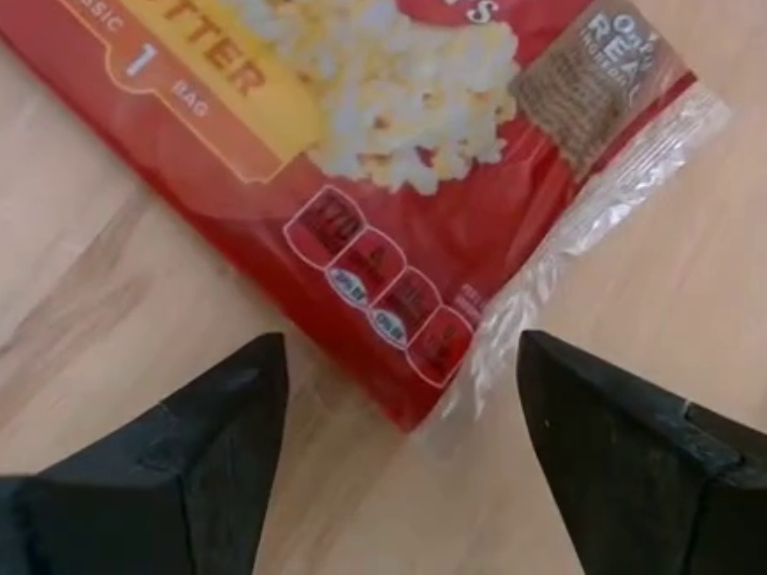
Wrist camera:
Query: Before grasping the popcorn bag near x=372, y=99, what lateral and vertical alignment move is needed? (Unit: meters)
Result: The move is 0.007 m left and 0.048 m up.
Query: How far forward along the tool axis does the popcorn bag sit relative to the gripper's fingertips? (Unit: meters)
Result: About 0.007 m along the axis.
